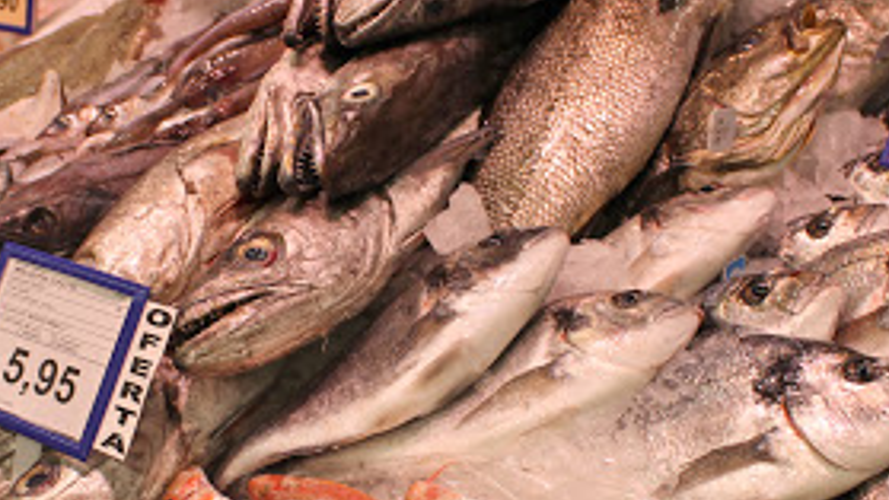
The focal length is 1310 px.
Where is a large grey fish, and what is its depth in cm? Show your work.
Position in the image: (419, 348)
Endpoints: (221, 482), (565, 237)
Apparent size = sqrt((565 - 221)**2 + (482 - 237)**2) = 422 px
Actual size ~ 24.2 cm
Depth = focal length * actual size / apparent size = 1310 * 24.2 / 422 = 75.1 cm
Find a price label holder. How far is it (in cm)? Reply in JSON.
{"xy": [62, 355], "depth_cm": 74.0}
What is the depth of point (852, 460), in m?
0.673
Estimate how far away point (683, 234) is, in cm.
80.3
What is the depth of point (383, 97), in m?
0.800
